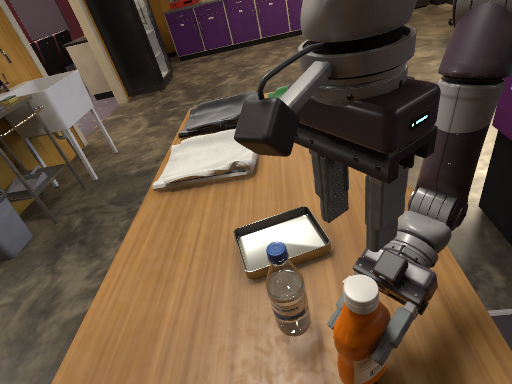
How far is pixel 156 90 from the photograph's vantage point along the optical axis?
4.833m

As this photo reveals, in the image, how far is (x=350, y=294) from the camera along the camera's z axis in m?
0.370

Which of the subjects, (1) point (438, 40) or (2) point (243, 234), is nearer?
(2) point (243, 234)

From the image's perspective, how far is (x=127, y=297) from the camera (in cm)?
73.1

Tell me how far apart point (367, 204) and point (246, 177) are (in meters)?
0.795

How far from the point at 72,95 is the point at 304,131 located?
3.085 m

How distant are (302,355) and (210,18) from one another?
6321 mm

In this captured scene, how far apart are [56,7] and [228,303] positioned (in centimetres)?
791.9

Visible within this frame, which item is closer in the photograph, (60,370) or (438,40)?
(60,370)

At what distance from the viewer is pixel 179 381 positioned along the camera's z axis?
1.821 feet

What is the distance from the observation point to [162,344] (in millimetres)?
618

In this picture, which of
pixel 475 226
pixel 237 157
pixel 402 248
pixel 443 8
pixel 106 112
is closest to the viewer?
pixel 402 248

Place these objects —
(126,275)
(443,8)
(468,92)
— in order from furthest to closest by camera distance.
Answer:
(443,8), (126,275), (468,92)

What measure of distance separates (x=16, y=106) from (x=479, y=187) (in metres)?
3.105

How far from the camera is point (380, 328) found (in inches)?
15.72

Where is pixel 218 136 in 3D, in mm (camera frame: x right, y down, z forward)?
(-144, -213, 1222)

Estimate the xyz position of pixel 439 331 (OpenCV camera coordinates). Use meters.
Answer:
(0.306, 0.232, 0.531)

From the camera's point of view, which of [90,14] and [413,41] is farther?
[90,14]

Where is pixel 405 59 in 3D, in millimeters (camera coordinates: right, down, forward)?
(84, -75, 180)

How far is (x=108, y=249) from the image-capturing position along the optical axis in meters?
2.125

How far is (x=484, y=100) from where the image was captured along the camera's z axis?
370 mm

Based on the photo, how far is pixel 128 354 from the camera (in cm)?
61.7

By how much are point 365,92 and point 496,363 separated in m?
0.522
